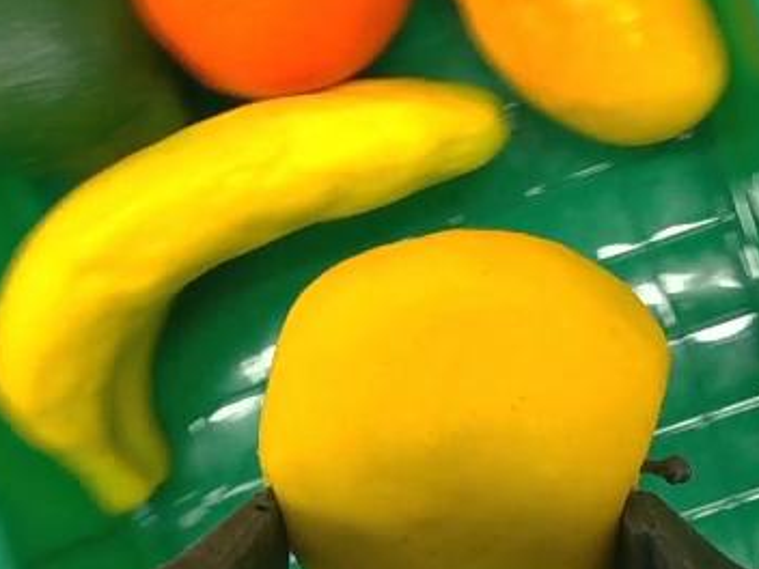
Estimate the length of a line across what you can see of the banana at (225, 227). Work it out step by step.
Physical size ≈ 13.5 cm
Opposite edges: (18, 432), (376, 79)
Apparent size = √((376 − 18)² + (432 − 79)²) = 503 px
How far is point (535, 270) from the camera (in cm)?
13.3
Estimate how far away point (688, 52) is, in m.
0.215
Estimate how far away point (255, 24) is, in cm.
20.6
